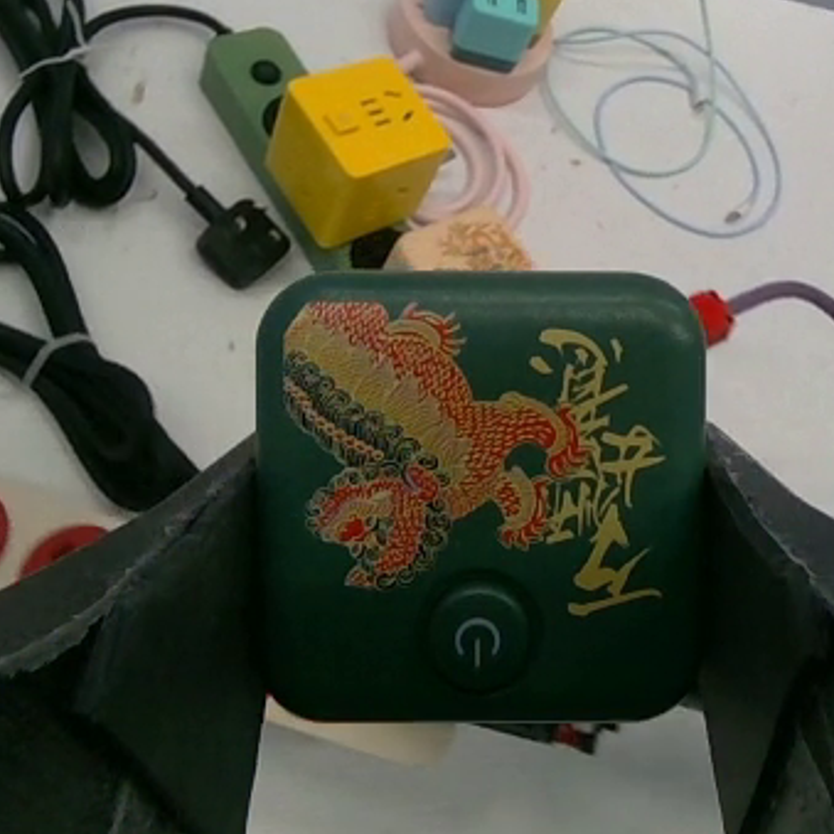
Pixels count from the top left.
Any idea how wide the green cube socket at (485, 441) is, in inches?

2.1 inches

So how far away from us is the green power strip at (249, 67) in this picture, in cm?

50.1 centimeters

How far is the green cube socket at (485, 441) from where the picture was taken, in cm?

11.3 centimeters

